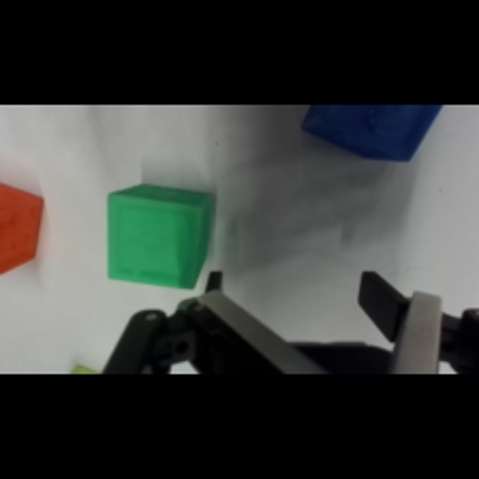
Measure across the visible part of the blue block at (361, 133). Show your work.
Physical size ≈ 6.3 cm
Endpoints: (311, 133), (424, 133)
Size in pixels = 424 - 311 = 113 px
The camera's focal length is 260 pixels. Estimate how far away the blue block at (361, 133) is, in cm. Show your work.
Distance from the camera = focal length · physical size / size in pixels = 260 · 6.3 / 113 = 14.5 cm
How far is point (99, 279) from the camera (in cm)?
21.4
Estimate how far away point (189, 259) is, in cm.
15.0
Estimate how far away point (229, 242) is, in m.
0.20
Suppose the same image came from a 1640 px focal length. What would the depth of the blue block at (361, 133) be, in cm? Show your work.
Distance from the camera = focal length · physical size / size in pixels = 1640 · 6.3 / 113 = 91.4 cm
